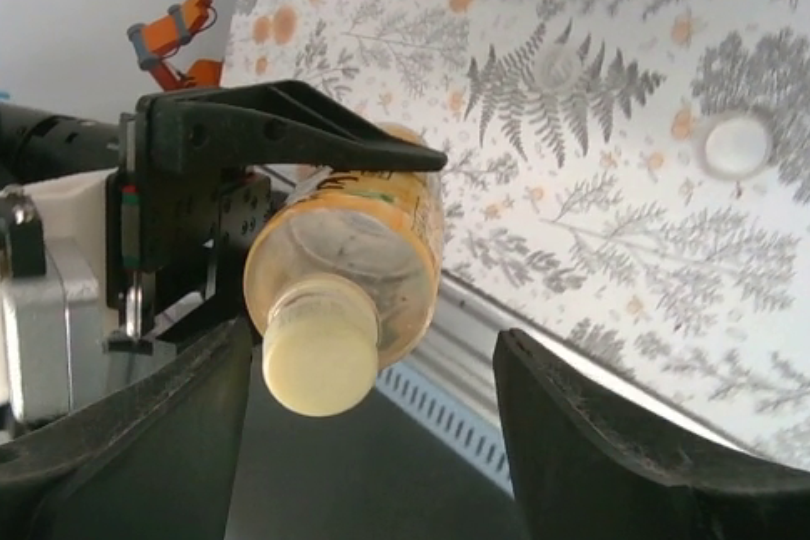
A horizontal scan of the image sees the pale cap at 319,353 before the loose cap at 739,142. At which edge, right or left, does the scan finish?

right

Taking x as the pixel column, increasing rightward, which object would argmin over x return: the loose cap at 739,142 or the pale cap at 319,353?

the pale cap

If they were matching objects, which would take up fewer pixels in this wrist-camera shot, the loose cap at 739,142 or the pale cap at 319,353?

the loose cap

